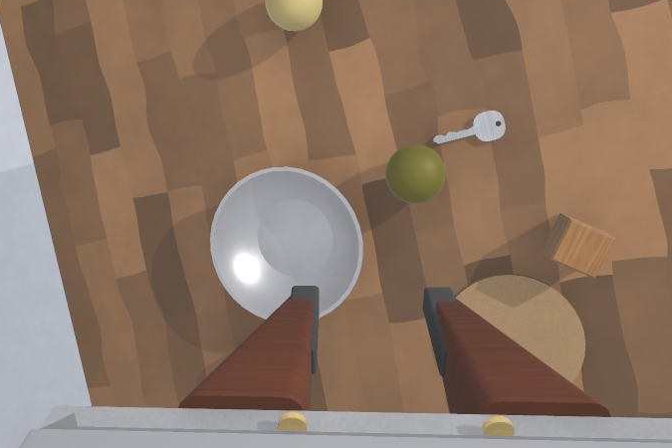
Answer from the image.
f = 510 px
<question>You're looking through the wrist camera. How would you move to aim straight at the ball located at (294, 0)? No need to be exact.</question>
<answer>left by 40 millimeters; up by 63 millimeters</answer>
<question>You're looking through the wrist camera. How would you move to aim straight at the coaster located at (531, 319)? No need to be exact.</question>
<answer>right by 137 millimeters; down by 155 millimeters</answer>
<question>Along the approach direction, how far is the bowl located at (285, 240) past the fingertips? No need to be exact.</question>
<answer>approximately 245 millimeters</answer>
<question>Lateral offset, tool tip to the bowl? No need to be exact.</question>
<answer>left by 48 millimeters</answer>
